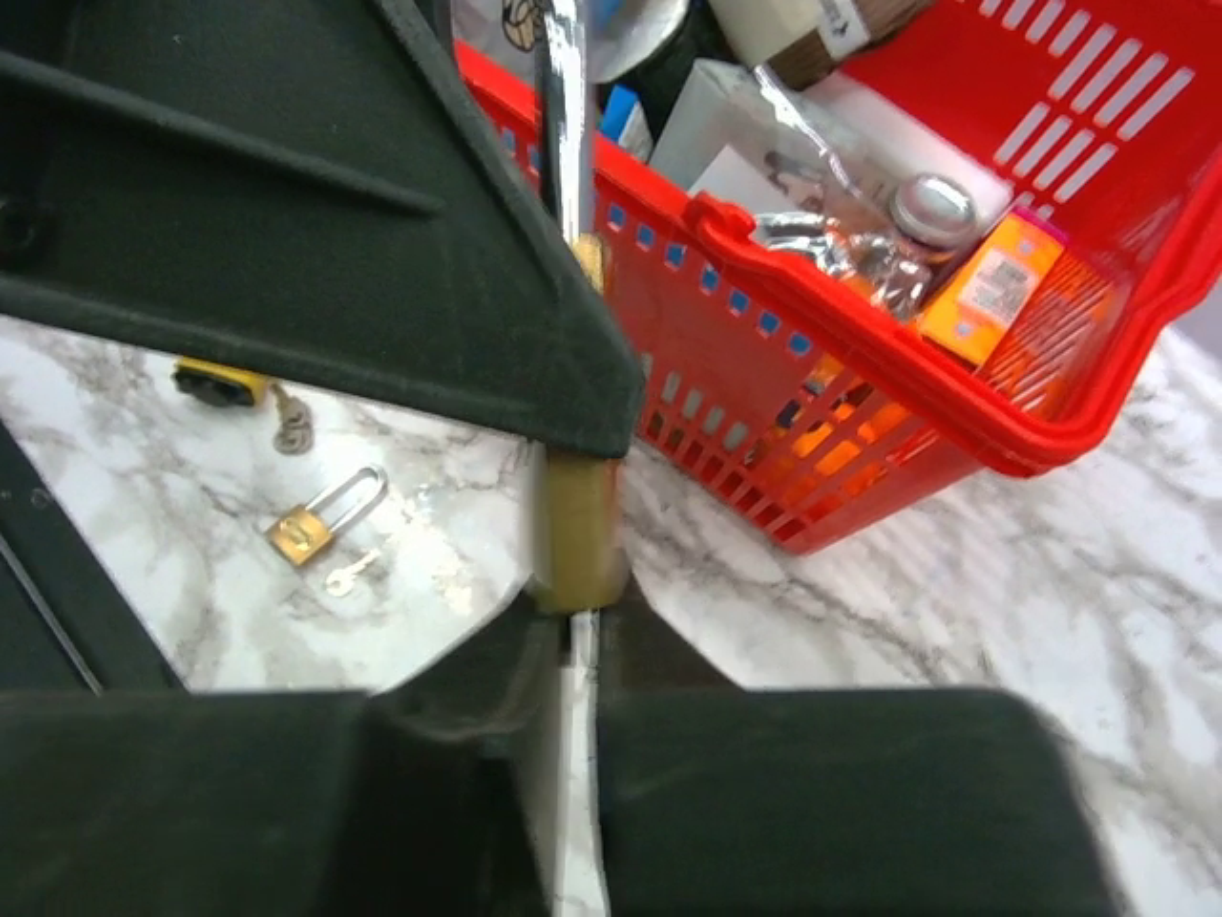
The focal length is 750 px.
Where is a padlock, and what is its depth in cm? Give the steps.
Pixel: (298, 533)
Endpoints: (281, 552), (379, 466)
Size in the image = √((379 − 281)² + (552 − 466)²) = 130 px
Physical size ≈ 7.6 cm
Depth = focal length × physical size ÷ size in the image = 750 × 7.6 ÷ 130 = 43.8 cm
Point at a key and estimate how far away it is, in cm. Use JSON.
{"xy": [340, 581], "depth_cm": 43.4}
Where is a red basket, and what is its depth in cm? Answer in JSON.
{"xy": [1083, 100], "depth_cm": 43.1}
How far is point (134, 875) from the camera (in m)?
0.030
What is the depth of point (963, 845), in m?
0.030
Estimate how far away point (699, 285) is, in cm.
31.6
